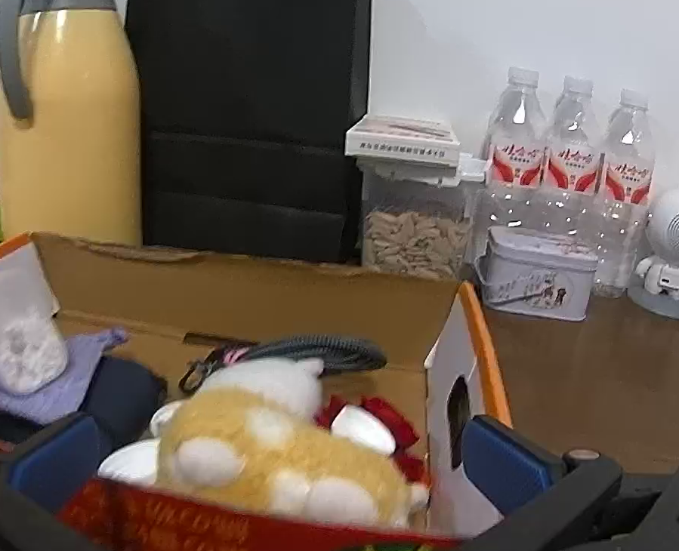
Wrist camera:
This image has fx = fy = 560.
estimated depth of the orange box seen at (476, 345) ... 11 inches
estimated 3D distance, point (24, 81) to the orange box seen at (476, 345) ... 15 inches
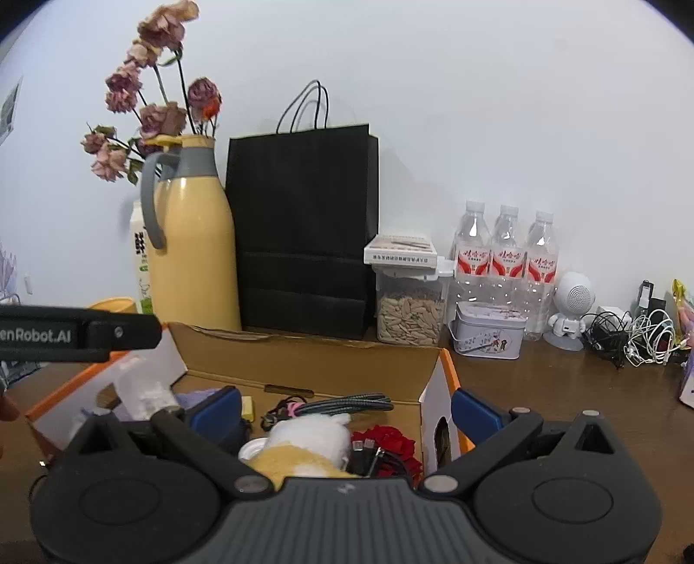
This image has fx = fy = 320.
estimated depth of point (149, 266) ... 16 inches
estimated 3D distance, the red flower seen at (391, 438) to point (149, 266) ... 15 inches
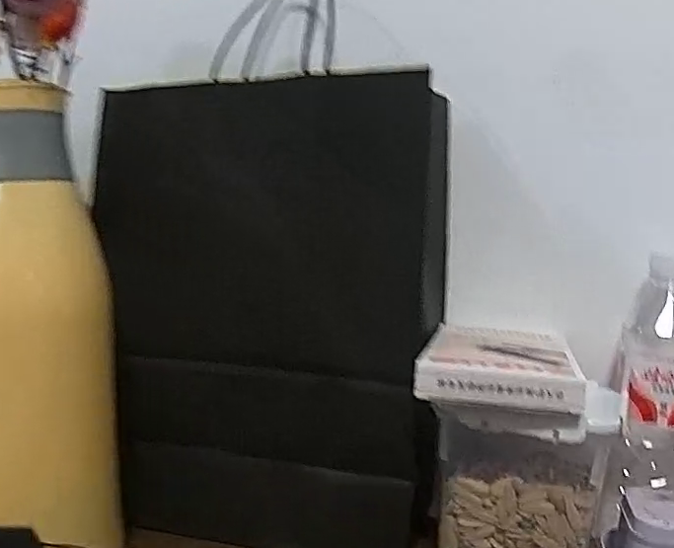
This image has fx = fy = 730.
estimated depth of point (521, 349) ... 19 inches
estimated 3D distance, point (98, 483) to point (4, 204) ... 7 inches
